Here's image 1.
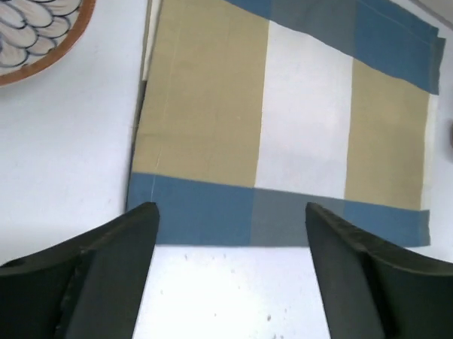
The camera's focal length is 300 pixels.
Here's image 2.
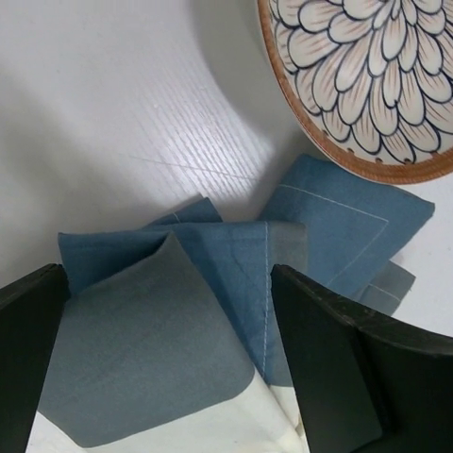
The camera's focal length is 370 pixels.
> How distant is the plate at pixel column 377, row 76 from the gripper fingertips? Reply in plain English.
The plate at pixel column 377, row 76 is 6.6 inches away.
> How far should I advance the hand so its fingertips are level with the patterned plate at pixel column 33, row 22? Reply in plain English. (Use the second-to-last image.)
The patterned plate at pixel column 33, row 22 is 6.2 inches ahead.
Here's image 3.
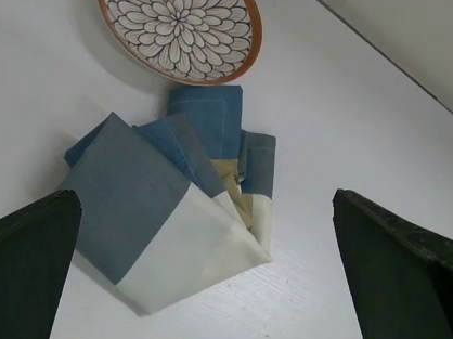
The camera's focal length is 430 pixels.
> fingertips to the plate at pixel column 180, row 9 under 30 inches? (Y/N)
Y
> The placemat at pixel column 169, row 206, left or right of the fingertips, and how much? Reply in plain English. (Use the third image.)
1.6 inches left, approximately.
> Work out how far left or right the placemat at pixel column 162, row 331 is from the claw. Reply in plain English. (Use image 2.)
About 0.1 inches left, I think.
